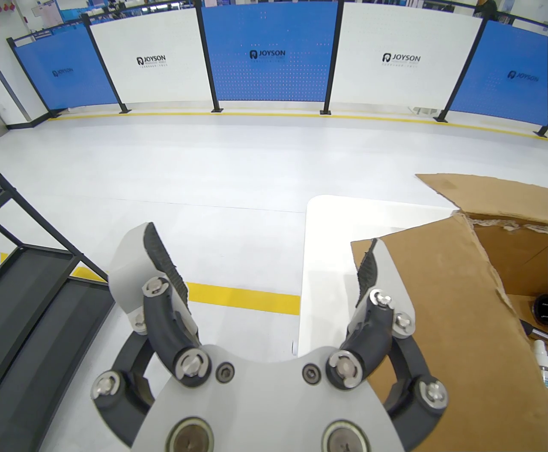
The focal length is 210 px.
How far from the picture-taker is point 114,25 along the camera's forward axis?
7.185 ft

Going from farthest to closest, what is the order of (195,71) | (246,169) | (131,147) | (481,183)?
1. (195,71)
2. (131,147)
3. (246,169)
4. (481,183)

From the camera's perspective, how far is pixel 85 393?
0.76 meters

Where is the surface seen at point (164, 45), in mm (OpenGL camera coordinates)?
(-1224, 2231, -2314)

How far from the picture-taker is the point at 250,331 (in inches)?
37.46

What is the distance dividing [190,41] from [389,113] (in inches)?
102.24

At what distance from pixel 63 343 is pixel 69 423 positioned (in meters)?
0.32

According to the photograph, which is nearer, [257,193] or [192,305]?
[192,305]

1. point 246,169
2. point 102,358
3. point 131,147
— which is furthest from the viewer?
point 131,147

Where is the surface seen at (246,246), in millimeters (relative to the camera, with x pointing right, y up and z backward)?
(-120, -94, -1266)

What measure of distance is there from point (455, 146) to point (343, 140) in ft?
3.98

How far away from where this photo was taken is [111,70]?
2560mm

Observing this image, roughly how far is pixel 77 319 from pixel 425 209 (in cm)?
139.4

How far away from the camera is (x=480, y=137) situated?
2.23 meters

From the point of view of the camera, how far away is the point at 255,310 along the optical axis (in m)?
1.01

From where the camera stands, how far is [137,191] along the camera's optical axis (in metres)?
1.63

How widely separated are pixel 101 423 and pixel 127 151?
2.23 metres

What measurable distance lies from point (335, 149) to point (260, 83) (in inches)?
53.60

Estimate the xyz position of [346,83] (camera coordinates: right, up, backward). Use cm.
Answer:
(95.6, 176.3, -236.6)

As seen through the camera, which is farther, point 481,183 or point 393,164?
point 393,164

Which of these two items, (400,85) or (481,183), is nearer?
(481,183)

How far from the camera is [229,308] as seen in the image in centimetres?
102.0

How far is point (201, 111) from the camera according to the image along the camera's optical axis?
2.76 metres
